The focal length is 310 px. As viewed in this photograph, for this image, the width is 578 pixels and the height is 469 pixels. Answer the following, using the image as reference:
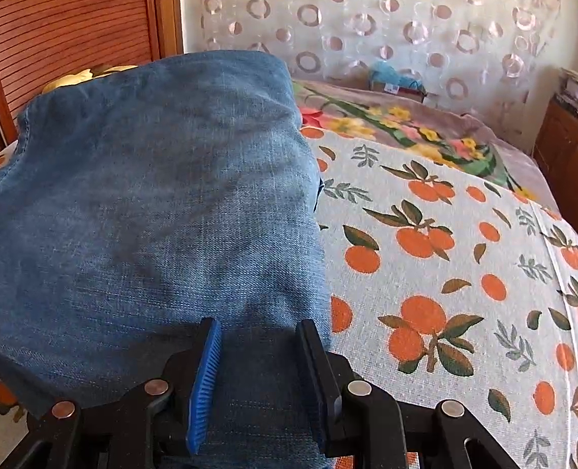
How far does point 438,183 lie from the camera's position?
17.3 cm

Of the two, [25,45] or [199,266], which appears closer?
[199,266]

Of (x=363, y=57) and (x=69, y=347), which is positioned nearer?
(x=69, y=347)

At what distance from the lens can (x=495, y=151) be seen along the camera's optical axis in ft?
3.58

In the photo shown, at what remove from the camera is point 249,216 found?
0.13 m

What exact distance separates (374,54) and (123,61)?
4.814ft

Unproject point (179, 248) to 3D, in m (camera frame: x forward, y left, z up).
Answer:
(0.119, 0.042, -0.005)

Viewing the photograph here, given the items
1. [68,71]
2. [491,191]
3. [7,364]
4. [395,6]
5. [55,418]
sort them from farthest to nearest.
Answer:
[395,6]
[68,71]
[491,191]
[7,364]
[55,418]

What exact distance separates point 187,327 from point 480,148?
4.350ft

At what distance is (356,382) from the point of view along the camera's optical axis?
7.6cm

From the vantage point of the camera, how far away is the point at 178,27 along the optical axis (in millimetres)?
1878

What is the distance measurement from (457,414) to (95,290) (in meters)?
0.13

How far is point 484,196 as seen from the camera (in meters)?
0.17

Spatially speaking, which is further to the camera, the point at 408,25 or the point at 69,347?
the point at 408,25

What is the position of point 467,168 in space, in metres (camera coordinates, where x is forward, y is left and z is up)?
(0.950, -0.605, 0.227)

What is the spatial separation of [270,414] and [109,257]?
0.292 feet

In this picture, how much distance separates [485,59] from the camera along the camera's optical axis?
1.44 m

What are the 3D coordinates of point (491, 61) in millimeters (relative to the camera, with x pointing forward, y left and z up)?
(1432, -1238, 1043)

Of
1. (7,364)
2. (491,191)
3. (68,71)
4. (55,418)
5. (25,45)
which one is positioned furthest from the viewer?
(68,71)

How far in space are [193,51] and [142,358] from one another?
8.170 feet

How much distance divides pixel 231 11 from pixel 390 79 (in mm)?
1133

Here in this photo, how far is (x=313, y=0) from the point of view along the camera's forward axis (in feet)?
5.24

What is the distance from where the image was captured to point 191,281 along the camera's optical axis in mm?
112
